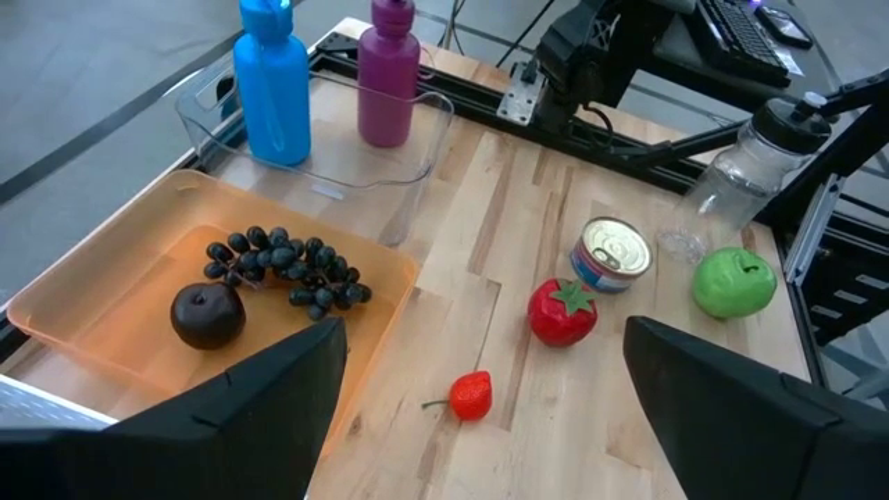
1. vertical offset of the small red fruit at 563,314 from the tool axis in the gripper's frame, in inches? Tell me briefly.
Shift 6 inches down.
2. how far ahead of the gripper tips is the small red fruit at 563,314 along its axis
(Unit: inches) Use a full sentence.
The gripper's remaining advance to be level with the small red fruit at 563,314 is 11 inches.
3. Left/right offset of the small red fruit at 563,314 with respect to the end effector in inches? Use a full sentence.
The arm's lateral step to align the jaws with the small red fruit at 563,314 is 4 inches right.
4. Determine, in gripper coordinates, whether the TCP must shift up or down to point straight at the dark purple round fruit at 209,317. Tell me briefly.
Shift down.
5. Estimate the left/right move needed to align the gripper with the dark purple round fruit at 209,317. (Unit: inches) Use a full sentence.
Measured left/right from the fingertips, the dark purple round fruit at 209,317 sits 8 inches left.
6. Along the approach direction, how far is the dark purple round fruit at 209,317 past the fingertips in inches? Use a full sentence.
Moving straight along its axis, the tool tip reaches the level of the dark purple round fruit at 209,317 after 9 inches.
